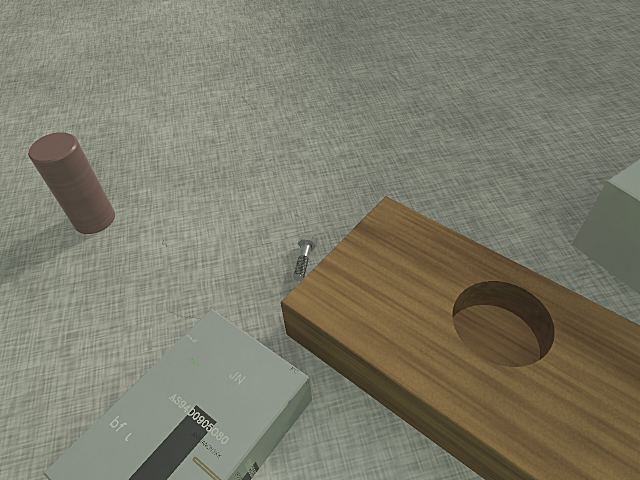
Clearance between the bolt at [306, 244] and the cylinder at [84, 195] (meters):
0.11 metres
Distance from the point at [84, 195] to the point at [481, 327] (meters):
0.22 metres
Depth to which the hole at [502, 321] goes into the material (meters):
0.02 metres
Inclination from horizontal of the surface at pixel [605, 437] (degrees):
0°
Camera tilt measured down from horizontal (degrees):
50°
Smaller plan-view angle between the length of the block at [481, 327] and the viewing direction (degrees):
48°
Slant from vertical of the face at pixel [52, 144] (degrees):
90°
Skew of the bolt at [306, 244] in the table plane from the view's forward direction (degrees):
13°
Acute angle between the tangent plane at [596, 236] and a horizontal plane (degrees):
90°
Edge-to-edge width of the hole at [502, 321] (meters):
0.04 metres
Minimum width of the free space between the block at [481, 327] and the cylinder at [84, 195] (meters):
0.13 metres
